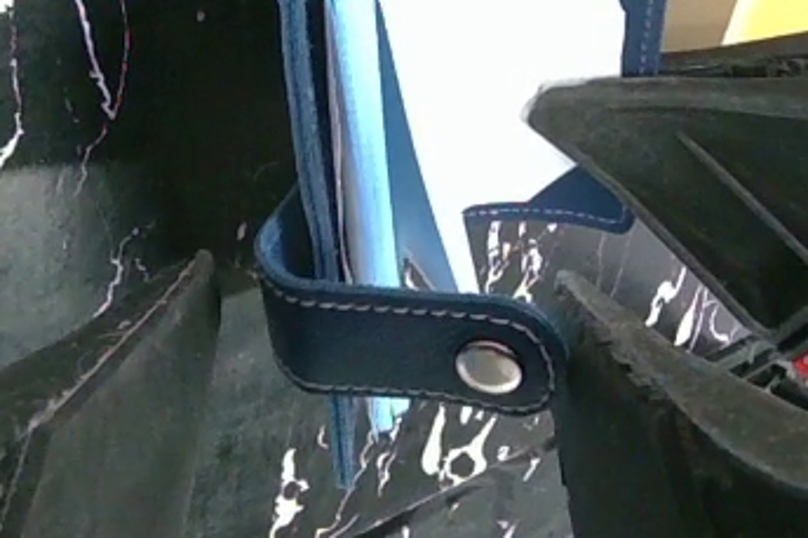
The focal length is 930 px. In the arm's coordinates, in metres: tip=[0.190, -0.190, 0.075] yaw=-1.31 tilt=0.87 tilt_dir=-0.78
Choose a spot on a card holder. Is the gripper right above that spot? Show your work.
Card holder: at (348, 339)
Where the gripper would land: (342, 266)
Offset right in the picture ≈ -0.018 m
Offset up in the picture ≈ 0.007 m, after correcting for the viewing angle (in raw pixels, the point is below the landing spot)
Picture right, in the arm's axes = (cos(yaw), sin(yaw)) = (cos(-1.31), sin(-1.31)) = (0.258, -0.966)
Picture up, in the arm's axes = (-sin(yaw), cos(yaw)) = (0.966, 0.258)
Move = offset right · picture right + offset up · picture up = -0.018 · (0.258, -0.966) + 0.007 · (0.966, 0.258) = (0.002, 0.019) m
New position = tip + move = (0.190, -0.190) + (0.002, 0.019) = (0.192, -0.171) m
Length of the move = √(0.002² + 0.019²) = 0.019 m
Lined up (within 0.02 m)? 0.019 < 0.02, so yes
